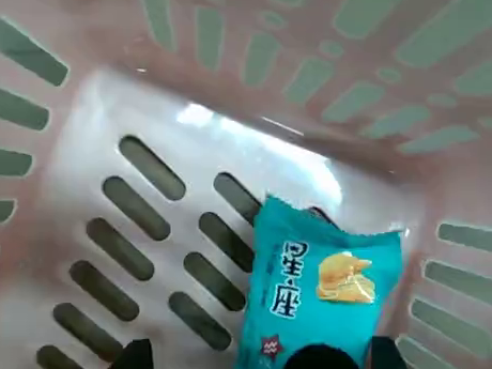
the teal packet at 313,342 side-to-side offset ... right: 0.02m
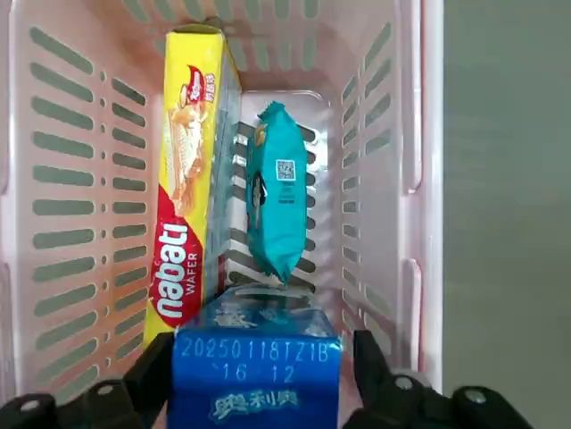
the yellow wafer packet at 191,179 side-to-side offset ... left: 0.05m
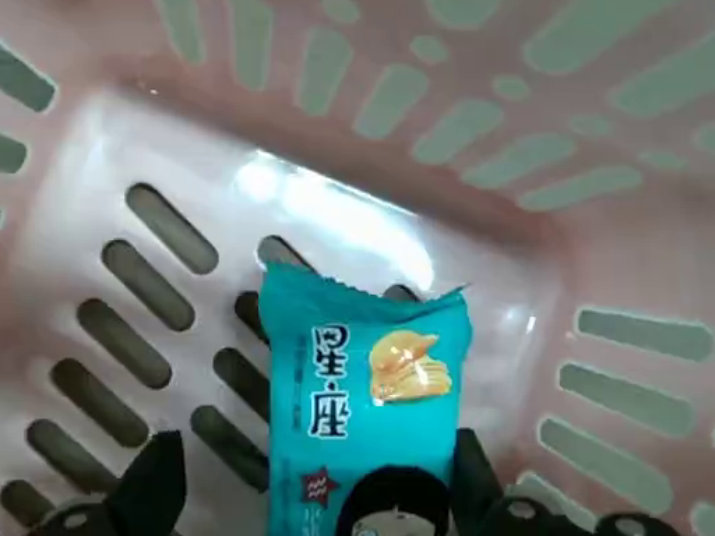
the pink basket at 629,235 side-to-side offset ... right: 0.08m
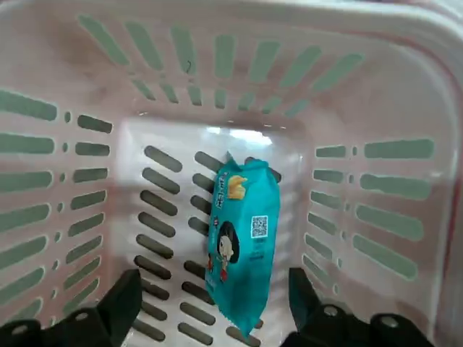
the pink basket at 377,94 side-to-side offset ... right: 0.07m
